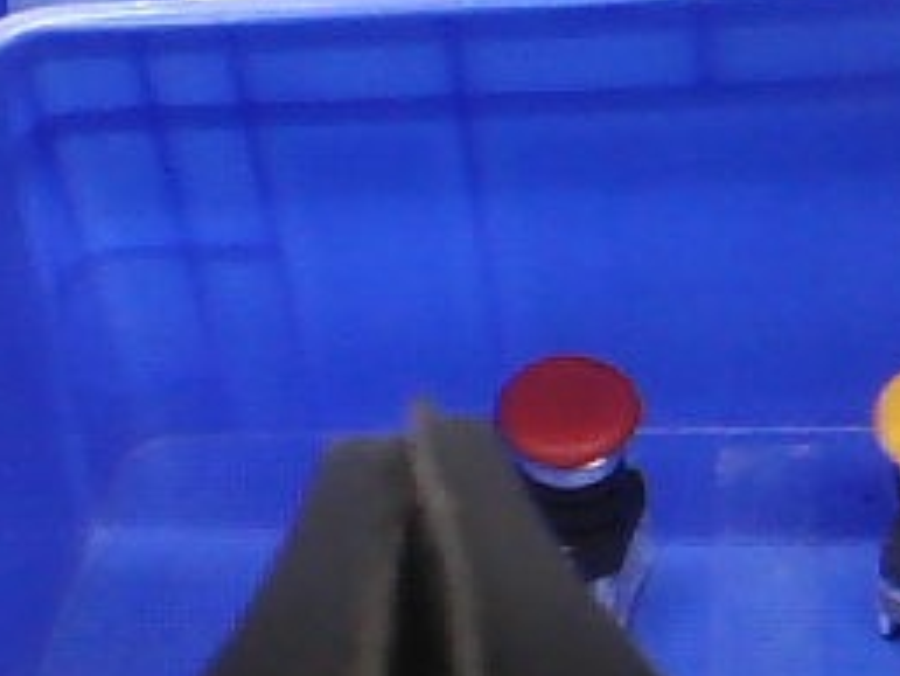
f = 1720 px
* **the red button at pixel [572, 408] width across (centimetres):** 3.8
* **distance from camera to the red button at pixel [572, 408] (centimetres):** 45.8
